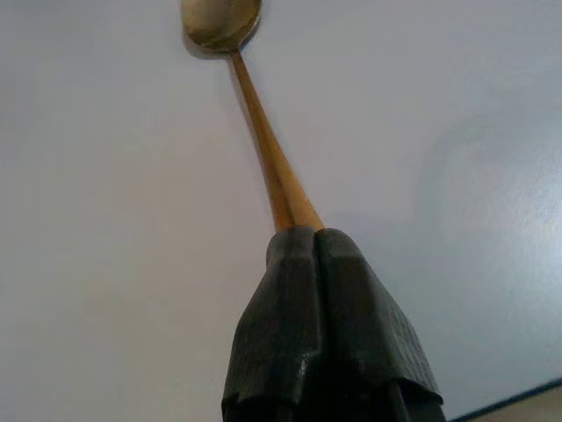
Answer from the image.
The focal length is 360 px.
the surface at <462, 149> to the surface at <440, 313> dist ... 5 cm
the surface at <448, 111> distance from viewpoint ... 11 cm
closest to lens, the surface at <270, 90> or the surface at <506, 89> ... the surface at <506, 89>
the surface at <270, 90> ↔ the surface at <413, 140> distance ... 6 cm
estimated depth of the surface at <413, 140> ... 11 cm
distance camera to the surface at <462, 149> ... 11 cm
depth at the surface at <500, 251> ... 9 cm
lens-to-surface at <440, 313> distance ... 9 cm
